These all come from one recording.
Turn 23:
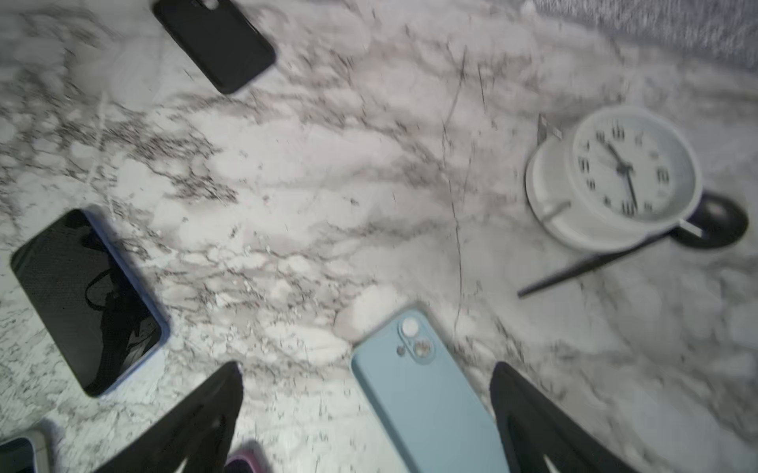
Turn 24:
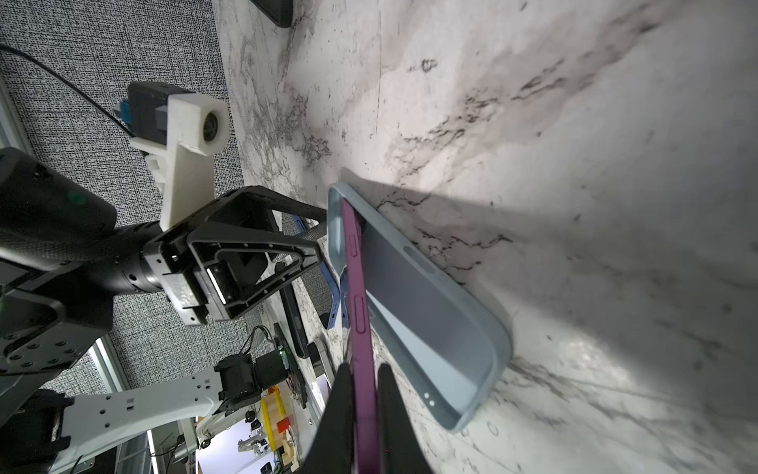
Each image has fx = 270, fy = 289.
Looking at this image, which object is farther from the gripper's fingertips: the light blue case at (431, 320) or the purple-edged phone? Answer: The light blue case.
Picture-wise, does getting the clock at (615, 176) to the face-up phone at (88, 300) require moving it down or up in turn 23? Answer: Down.
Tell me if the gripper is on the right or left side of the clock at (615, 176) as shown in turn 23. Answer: Left.
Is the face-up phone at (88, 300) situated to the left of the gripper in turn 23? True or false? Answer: True.
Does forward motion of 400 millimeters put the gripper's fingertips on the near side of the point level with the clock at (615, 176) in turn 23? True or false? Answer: False.
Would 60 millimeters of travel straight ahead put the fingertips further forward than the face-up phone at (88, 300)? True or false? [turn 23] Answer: False.
